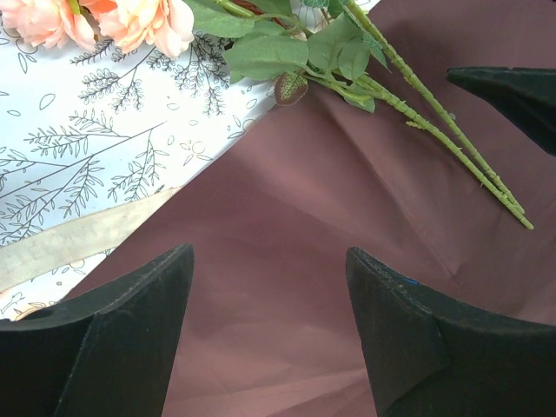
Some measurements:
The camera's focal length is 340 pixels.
- Given pixel x=275, y=216 and pixel x=455, y=301, return the one farther from the camera.
- Pixel x=275, y=216.
- Under 10 cm from the camera, pixel x=55, y=66?
- No.
- Quick one: pixel x=149, y=335 or pixel x=334, y=182, which is farther out from the camera?
- Pixel x=334, y=182.
- between pixel x=208, y=163 and pixel x=157, y=308 which is further from camera
- Pixel x=208, y=163.
- Estimate the distance that separates pixel x=334, y=182 and pixel x=149, y=335. Report lengths in cm.
- 18.1 cm.
